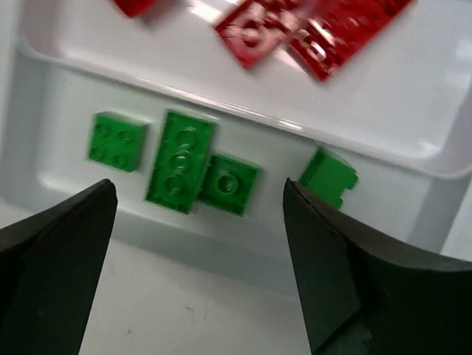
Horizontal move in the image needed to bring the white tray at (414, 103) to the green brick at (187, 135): left.
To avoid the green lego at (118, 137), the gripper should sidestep right.
